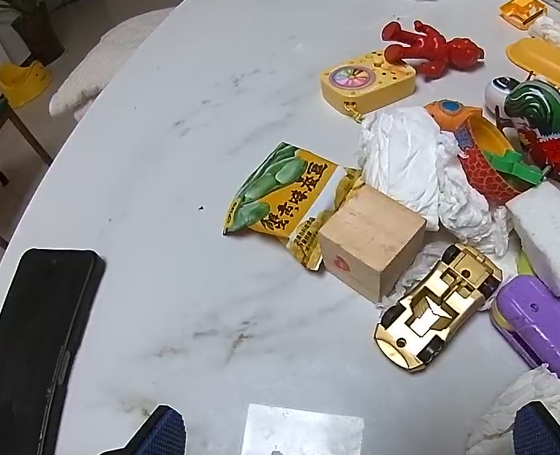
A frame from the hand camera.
Prompt: Along the viewing direction, how far away is pixel (331, 291)? Reply in plain English.
Response: Somewhere near 0.20 metres.

Prompt: How far from the camera would you say pixel (79, 54) is? Reply in plain English.
Response: 2.26 metres.

Prompt: Which object has the greater depth, pixel (98, 171) or pixel (115, 290)? Reply in plain English.
Response: Looks like pixel (98, 171).

Prompt: Compute the norm of the vector from pixel (157, 109) to pixel (98, 171). Reply in plain English.
Response: ~0.07 metres

Prompt: how about pixel (480, 451), is it farther than 0.2 metres from the camera
True or false?
Response: False

